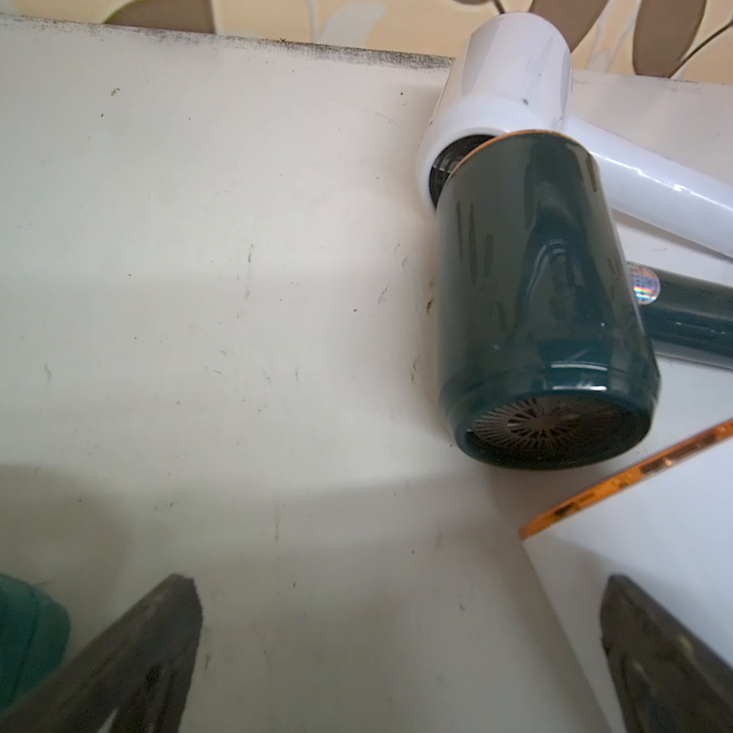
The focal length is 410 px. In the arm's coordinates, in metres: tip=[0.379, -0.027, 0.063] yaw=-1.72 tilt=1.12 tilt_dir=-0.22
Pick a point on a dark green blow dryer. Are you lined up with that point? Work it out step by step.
Dark green blow dryer: pixel (554, 317)
Going straight down, the gripper lands at: (378, 624)
Error right in the picture ≈ 0.044 m
Error up in the picture ≈ 0.068 m
Picture right, in the arm's axes = (cos(yaw), sin(yaw)) = (cos(-1.72), sin(-1.72)) = (-0.149, -0.989)
Picture up, in the arm's axes = (-sin(yaw), cos(yaw)) = (0.989, -0.149)
Move = error right × picture right + error up × picture up = 0.044 × (-0.149, -0.989) + 0.068 × (0.989, -0.149) = (0.061, -0.054) m
Goal = tip + move = (0.379, -0.027) + (0.061, -0.054) = (0.440, -0.081) m
Distance to move = √(0.061² + (-0.054)²) = 0.081 m
Lined up (within 0.02 m)? 0.081 ≥ 0.02, so no
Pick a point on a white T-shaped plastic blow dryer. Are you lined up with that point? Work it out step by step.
White T-shaped plastic blow dryer: pixel (508, 84)
Going straight down, the gripper lands at: (378, 624)
Error right in the picture ≈ 0.048 m
Error up in the picture ≈ 0.195 m
Picture right, in the arm's axes = (cos(yaw), sin(yaw)) = (cos(-1.72), sin(-1.72)) = (-0.149, -0.989)
Picture up, in the arm's axes = (-sin(yaw), cos(yaw)) = (0.989, -0.149)
Move = error right × picture right + error up × picture up = 0.048 × (-0.149, -0.989) + 0.195 × (0.989, -0.149) = (0.186, -0.077) m
Goal = tip + move = (0.379, -0.027) + (0.186, -0.077) = (0.565, -0.104) m
Distance to move = √(0.186² + (-0.077)²) = 0.201 m
Lined up (within 0.02 m)? 0.201 ≥ 0.02, so no
